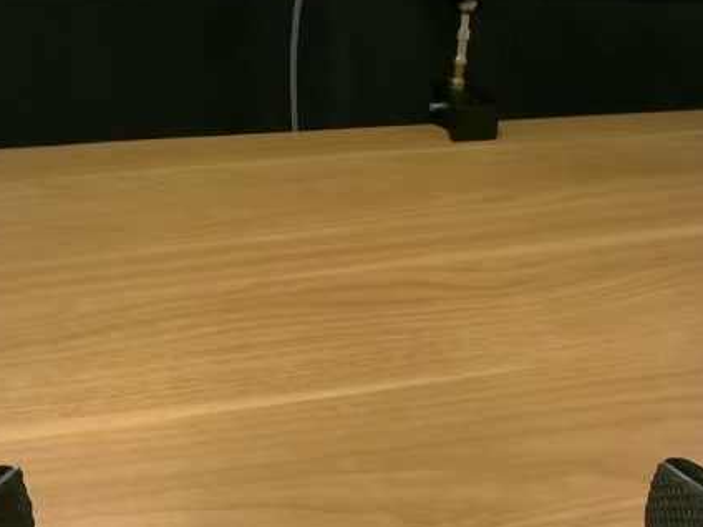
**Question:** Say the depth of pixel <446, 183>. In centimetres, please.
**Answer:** 52.8

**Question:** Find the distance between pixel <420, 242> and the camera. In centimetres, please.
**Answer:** 44.5

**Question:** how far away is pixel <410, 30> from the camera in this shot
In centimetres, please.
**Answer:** 66.4

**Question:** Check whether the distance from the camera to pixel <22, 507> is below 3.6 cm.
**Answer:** no

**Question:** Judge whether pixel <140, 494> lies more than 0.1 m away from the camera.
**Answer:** yes

